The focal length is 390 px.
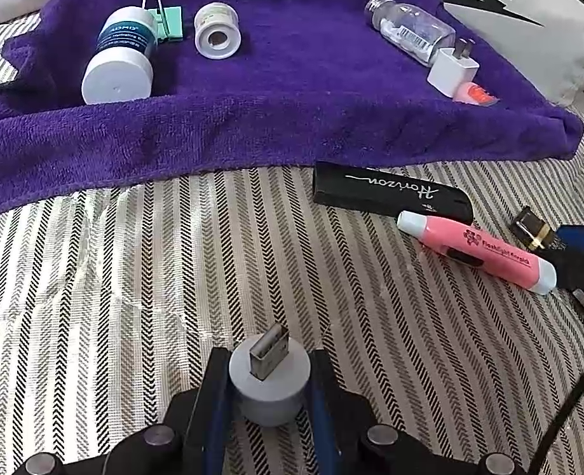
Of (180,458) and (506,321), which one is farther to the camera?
(506,321)

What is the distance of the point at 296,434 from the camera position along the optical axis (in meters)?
0.111

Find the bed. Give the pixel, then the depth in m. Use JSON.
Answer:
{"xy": [51, 317], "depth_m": 0.119}

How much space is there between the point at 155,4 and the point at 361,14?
0.178 meters

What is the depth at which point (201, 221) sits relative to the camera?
155mm

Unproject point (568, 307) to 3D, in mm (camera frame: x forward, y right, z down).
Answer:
(167, 148, 34)

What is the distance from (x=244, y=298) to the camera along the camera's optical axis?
13.9cm

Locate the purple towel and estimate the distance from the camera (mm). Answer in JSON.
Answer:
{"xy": [261, 107], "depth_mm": 154}

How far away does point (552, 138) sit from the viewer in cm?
21.4

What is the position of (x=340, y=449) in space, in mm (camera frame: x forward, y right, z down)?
(70, 10, 43)

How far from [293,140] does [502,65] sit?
20.9cm

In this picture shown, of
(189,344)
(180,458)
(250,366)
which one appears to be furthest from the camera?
(189,344)

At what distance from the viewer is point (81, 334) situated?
0.388ft

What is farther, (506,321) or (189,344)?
(506,321)

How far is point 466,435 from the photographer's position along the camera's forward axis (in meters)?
0.119

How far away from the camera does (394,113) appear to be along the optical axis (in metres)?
0.172

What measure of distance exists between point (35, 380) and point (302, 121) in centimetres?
14.6

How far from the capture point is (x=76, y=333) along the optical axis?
118 mm

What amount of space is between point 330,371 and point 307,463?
35mm
